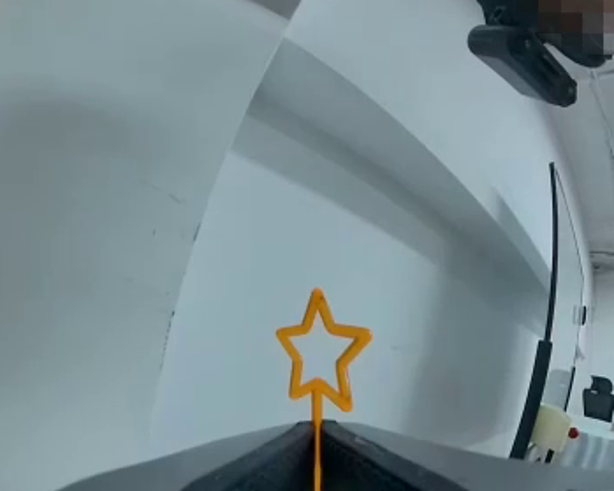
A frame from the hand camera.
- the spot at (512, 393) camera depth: 1157 millimeters
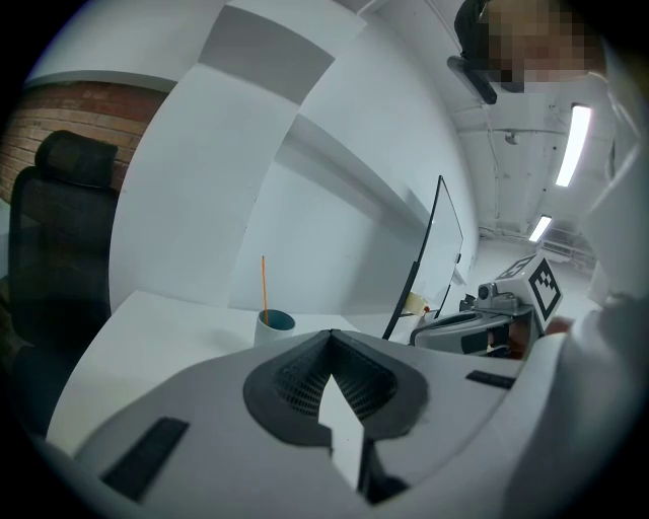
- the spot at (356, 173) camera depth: 738 millimeters
